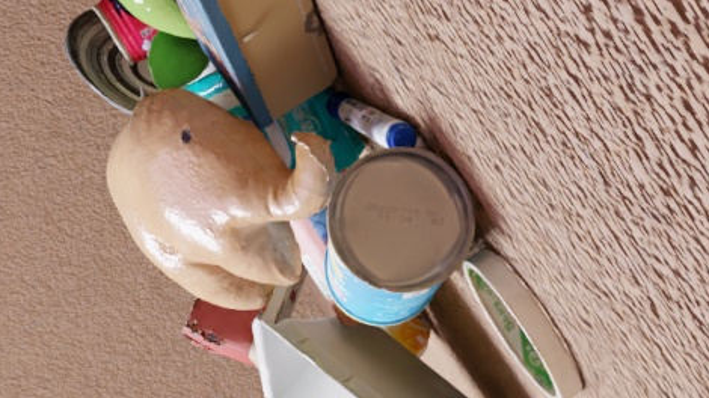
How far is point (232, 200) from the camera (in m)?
0.76
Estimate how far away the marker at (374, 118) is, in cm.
74.3
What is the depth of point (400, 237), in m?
0.71
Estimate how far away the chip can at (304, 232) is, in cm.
98.4
